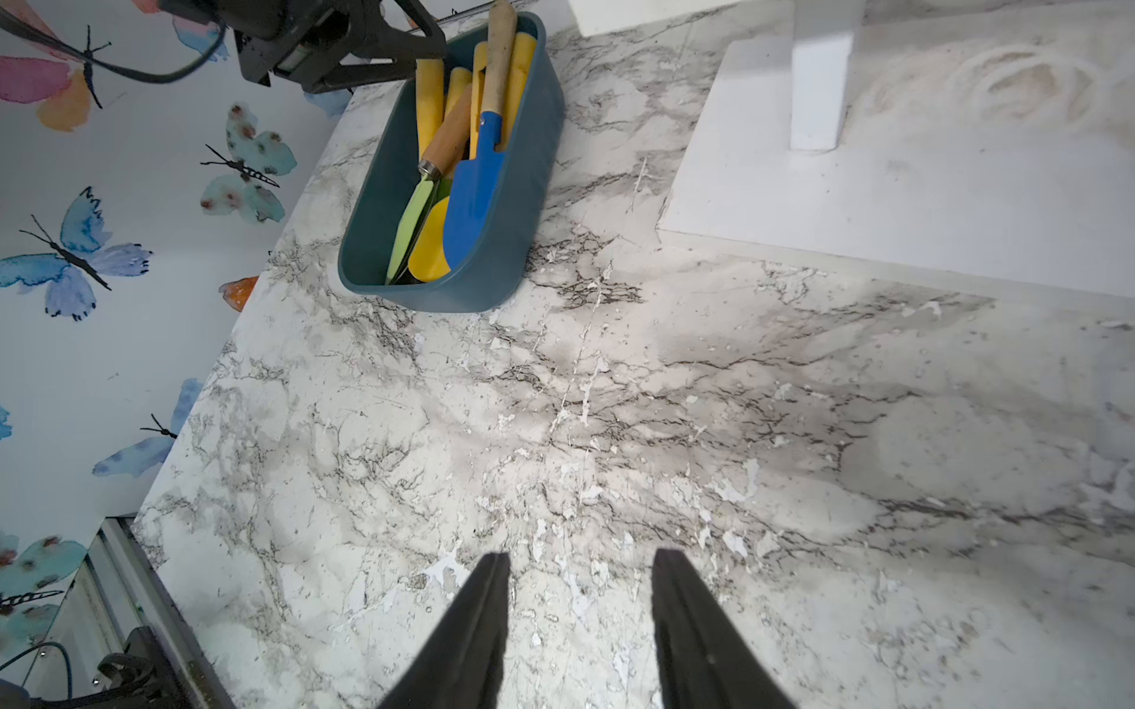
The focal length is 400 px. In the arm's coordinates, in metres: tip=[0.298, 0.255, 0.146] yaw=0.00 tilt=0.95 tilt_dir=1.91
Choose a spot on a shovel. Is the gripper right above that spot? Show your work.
Shovel: at (473, 202)
Going straight down, the gripper lands at: (684, 558)
Error right in the image ≈ -0.118 m
Error up in the image ≈ 0.221 m
Image right, in the arm's axes = (cos(yaw), sin(yaw)) = (cos(0.00), sin(0.00)) = (1.000, 0.000)
Image up, in the arm's axes = (-sin(yaw), cos(yaw)) = (0.000, 1.000)
Move = error right * image right + error up * image up = -0.118 * (1.000, 0.000) + 0.221 * (0.000, 1.000) = (-0.118, 0.221) m
Target = tip + move = (0.298, 0.255) + (-0.118, 0.221) = (0.180, 0.476) m
Length of the move = sqrt((-0.118)^2 + 0.221^2) = 0.251 m
Lined up (within 0.02 m)? 0.251 >= 0.02, so no
